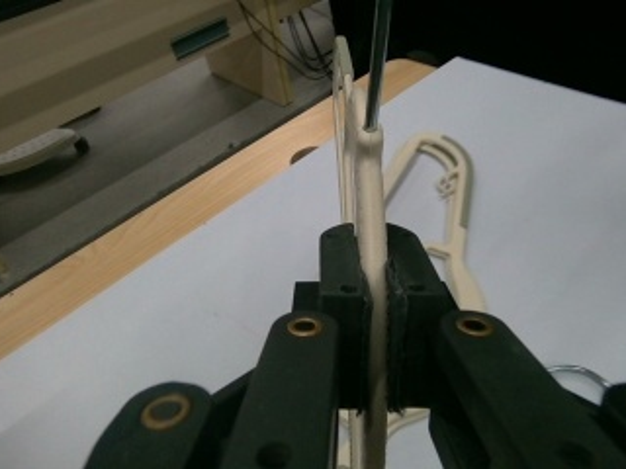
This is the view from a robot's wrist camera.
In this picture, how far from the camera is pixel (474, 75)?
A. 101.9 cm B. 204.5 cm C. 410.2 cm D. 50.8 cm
D. 50.8 cm
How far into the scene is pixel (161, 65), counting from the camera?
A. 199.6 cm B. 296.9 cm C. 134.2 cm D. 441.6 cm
C. 134.2 cm
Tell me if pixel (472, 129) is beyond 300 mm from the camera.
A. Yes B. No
A. Yes
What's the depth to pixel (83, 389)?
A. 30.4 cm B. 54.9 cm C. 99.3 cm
A. 30.4 cm
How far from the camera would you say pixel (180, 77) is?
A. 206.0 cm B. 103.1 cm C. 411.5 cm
A. 206.0 cm
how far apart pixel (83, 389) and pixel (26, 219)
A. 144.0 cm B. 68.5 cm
A. 144.0 cm
